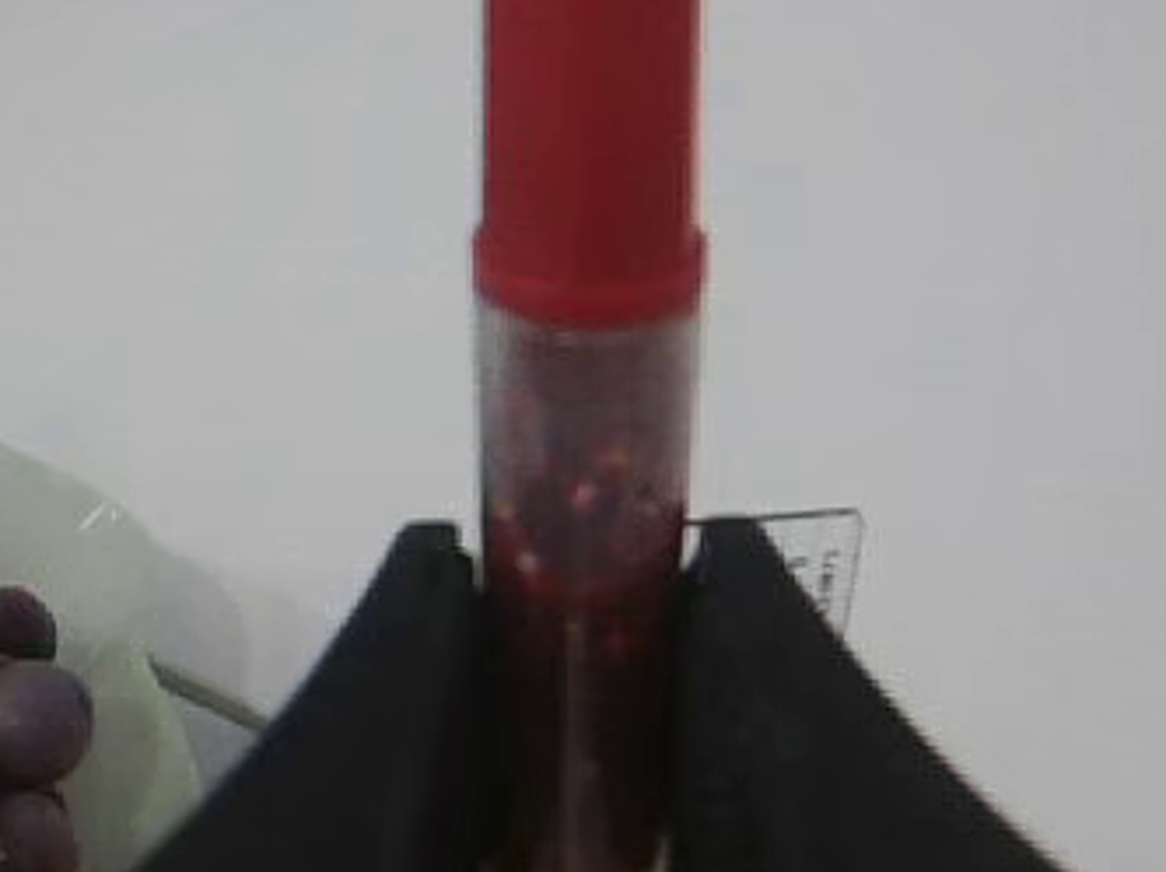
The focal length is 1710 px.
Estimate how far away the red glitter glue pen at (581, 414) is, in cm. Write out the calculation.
True size ≈ 1.2 cm
Edge pixels: (480, 414), (686, 415)
Apparent size = sqrt((686 - 480)^2 + (415 - 414)^2) = 206 px
Depth = focal length * true size / apparent size = 1710 * 1.2 / 206 = 10.0 cm
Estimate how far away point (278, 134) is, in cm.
57.3
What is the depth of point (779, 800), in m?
0.082
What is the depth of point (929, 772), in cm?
8.4
